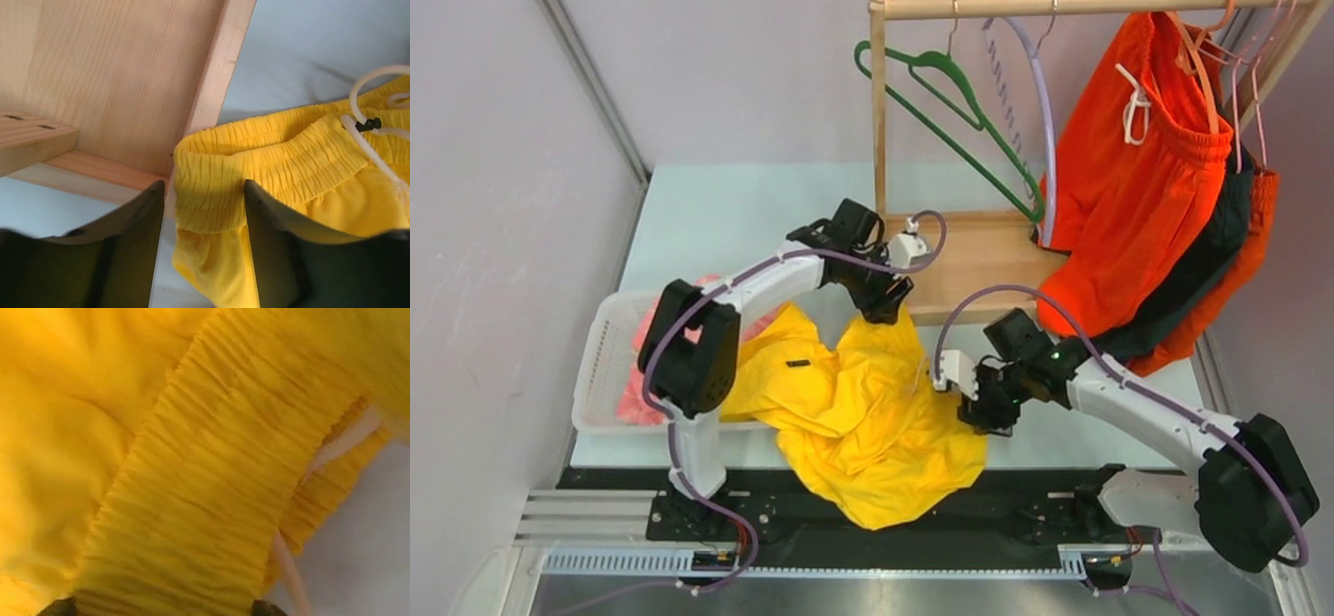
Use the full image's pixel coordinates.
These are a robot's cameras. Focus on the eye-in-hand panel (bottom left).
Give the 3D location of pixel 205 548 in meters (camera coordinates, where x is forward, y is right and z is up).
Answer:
(0.145, 0.000, -0.022)

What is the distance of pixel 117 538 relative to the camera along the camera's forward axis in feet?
0.461

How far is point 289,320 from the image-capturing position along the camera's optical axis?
0.466ft

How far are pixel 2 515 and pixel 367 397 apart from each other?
0.098 m

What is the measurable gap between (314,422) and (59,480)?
64mm

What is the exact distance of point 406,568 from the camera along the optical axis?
0.195 meters

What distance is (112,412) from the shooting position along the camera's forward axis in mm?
147

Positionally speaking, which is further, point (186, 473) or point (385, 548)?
point (385, 548)

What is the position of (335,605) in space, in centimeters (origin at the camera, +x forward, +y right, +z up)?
(19.6, 4.4, -4.8)

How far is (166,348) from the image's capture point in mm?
148

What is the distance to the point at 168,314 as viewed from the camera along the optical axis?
0.148 metres

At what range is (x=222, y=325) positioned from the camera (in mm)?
142

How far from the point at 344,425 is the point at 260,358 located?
3.8 centimetres

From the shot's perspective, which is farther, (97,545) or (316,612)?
(316,612)

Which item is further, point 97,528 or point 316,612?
point 316,612

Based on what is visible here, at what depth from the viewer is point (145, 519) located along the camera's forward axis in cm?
14.2

